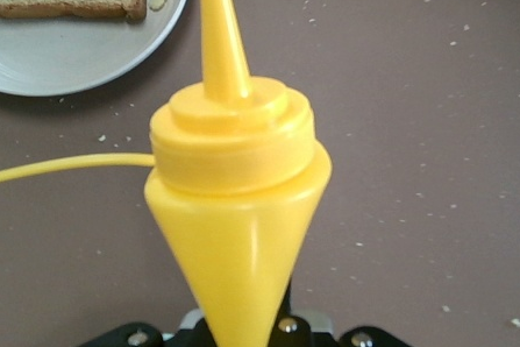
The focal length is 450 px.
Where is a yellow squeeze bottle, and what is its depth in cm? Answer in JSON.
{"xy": [240, 174], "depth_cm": 10.3}
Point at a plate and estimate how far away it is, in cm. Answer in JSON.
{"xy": [54, 56], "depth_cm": 33.7}
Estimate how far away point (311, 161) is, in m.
0.112
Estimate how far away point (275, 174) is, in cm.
10.6
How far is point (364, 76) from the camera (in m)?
0.342
